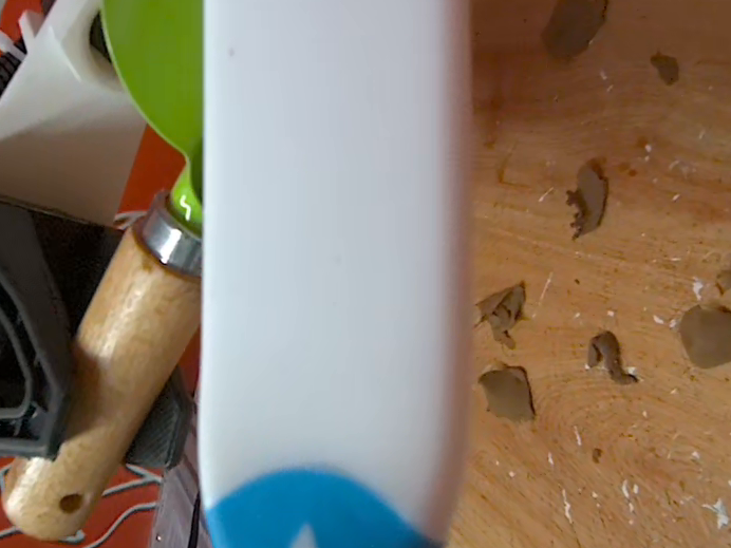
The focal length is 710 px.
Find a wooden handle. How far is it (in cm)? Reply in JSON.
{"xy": [138, 326], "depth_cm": 16.4}
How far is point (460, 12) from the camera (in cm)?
6.5
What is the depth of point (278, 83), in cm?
6.8
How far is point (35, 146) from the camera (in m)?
0.218
